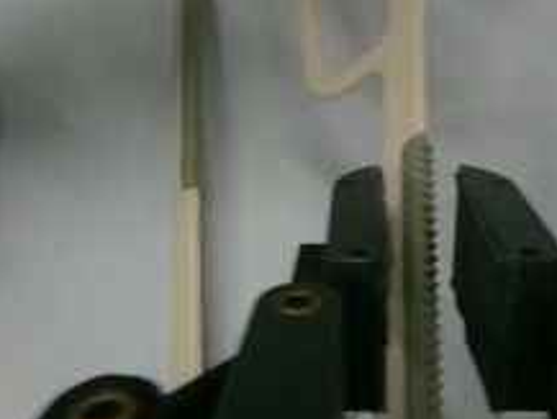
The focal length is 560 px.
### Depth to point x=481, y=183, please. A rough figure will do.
0.09 m

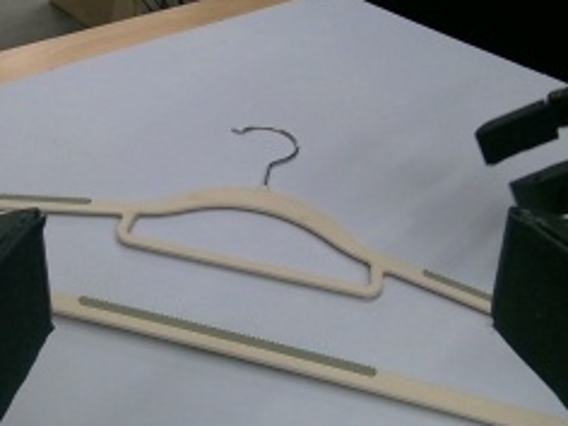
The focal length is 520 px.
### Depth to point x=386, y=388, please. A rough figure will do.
0.25 m

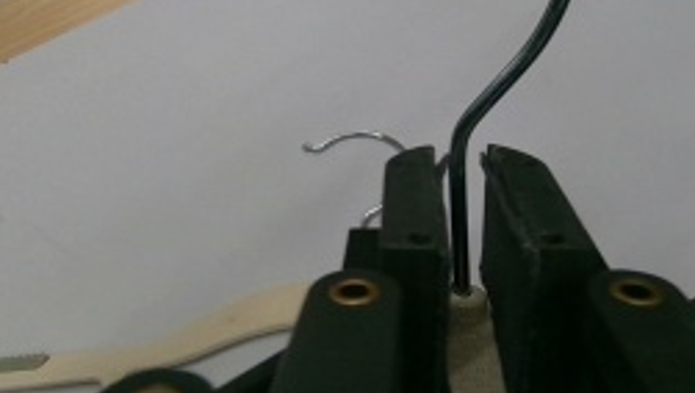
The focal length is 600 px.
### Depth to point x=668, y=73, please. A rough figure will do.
0.30 m

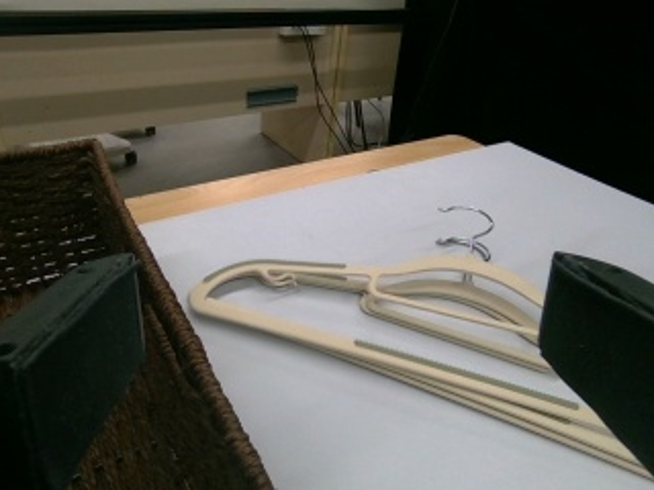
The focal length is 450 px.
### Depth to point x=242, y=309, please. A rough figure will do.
0.35 m

